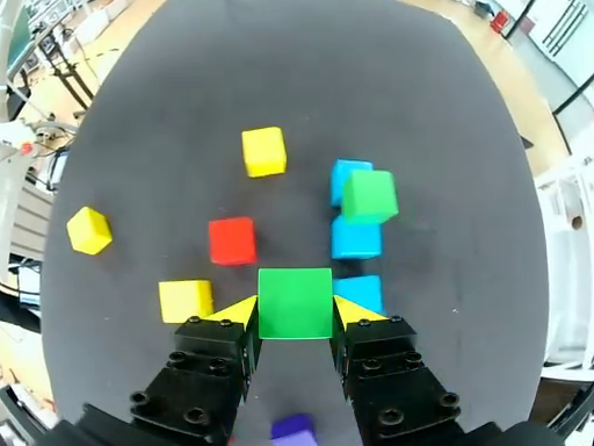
- If the red cube seen at (x=231, y=235) were pushed toward the right edge of the photo, would it get horizontally farther from the blue cube seen at (x=337, y=172)?
A. yes
B. no
- B. no
- If you packed items into a bag while scanning the picture left to right, would the red cube seen at (x=231, y=235) go in after the blue cube seen at (x=337, y=172)?
A. no
B. yes
- A. no
